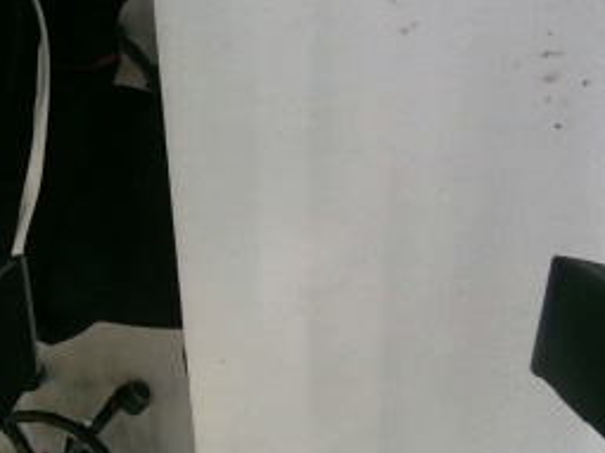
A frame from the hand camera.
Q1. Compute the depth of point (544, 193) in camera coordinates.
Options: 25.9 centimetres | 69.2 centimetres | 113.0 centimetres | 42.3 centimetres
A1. 25.9 centimetres

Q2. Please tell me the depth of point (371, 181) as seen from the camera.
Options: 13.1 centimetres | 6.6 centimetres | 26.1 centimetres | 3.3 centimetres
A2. 26.1 centimetres

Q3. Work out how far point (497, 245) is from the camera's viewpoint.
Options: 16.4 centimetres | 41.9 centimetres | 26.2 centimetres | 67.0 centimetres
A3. 26.2 centimetres

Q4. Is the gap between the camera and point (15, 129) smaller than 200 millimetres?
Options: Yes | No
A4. No

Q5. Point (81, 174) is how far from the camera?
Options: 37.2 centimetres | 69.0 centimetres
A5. 37.2 centimetres

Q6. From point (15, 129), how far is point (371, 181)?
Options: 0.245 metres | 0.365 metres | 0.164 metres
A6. 0.245 metres

